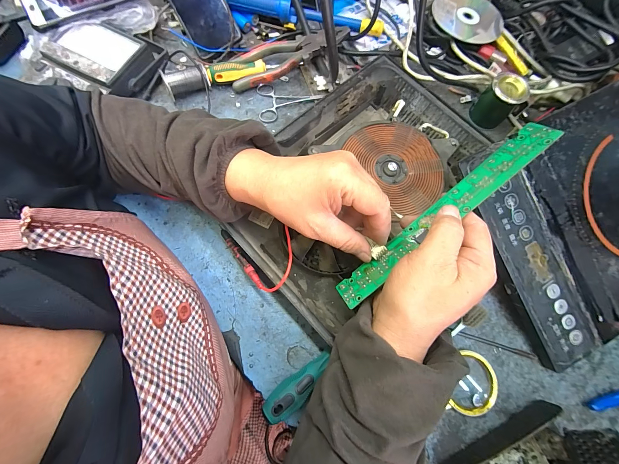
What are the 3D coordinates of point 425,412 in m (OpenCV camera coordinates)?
(0.089, 0.138, 0.209)

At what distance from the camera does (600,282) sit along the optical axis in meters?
0.33

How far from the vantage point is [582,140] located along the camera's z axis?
0.33 m

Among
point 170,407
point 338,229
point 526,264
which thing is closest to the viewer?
point 170,407

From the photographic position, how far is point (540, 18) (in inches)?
18.67

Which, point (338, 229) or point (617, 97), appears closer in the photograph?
point (338, 229)

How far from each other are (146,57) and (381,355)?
50.2 cm

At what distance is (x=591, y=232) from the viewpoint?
333 millimetres

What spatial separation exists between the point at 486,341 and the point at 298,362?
0.782 ft

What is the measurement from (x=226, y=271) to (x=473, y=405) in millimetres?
337

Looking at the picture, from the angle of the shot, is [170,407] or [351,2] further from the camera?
[351,2]

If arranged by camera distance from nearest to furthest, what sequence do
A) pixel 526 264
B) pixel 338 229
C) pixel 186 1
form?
pixel 338 229 → pixel 526 264 → pixel 186 1

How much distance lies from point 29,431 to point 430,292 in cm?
25.4

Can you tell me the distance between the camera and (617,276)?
1.101 feet

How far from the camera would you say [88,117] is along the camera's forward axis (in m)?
0.28

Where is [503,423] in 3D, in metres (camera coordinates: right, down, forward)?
(0.227, 0.225, 0.320)

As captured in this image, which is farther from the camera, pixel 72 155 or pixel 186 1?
pixel 186 1

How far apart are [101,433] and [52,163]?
0.23 meters

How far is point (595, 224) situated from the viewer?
0.33m

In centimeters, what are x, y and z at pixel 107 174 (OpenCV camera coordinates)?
(-23.0, -6.5, 31.0)

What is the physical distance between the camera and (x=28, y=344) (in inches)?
6.34

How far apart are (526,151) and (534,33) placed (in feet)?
1.29

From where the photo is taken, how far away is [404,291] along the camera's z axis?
215mm
